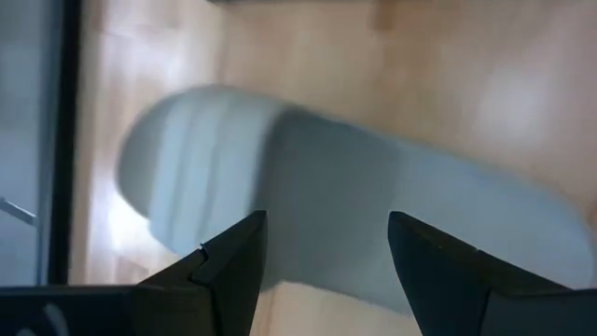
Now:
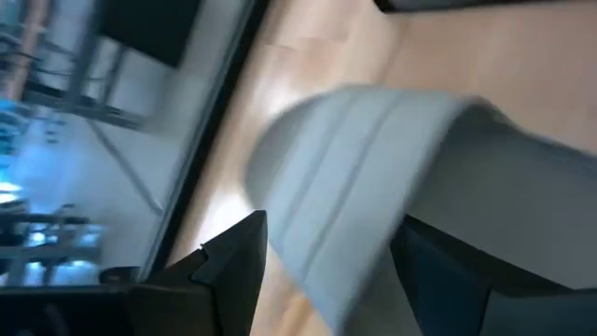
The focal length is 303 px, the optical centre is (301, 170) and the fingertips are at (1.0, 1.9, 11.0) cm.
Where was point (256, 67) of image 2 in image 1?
[94, 58]
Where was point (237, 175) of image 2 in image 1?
[112, 180]
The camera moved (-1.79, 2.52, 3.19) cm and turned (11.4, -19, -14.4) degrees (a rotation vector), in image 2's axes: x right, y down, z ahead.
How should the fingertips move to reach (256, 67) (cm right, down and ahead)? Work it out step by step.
In image 1: (94, 58)
Lens distortion: small
With the camera's turn undone = (94, 58) rotated by (-11.4, 19, 14.4) degrees = (244, 105)
Shift in y = 105 - 67 = 38 px
Pixels from centre = 105 - 170 = -65 px
Depth = (focal length · move down - pixels from centre · move ahead) / shift = (303 · 2.52 - (-65) · 3.19) / 38 = (763.56 - (-207.35)) / 38 = 970.91 / 38 = 25.6 cm
Right of the camera = (x - centre x) · depth / focal length = (256 - 301) · 25.6 / 303 = -3.8 cm
Down from the camera = (y - centre y) · depth / focal length = (67 - 170) · 25.6 / 303 = -8.7 cm
Offset = (right, down, depth) - fingertips = (-3.8, -8.7, 25.6) - (1.0, 1.9, 11.0) = (-4.8, -10.6, 14.6) cm
Would the fingertips close on that exact spot? no
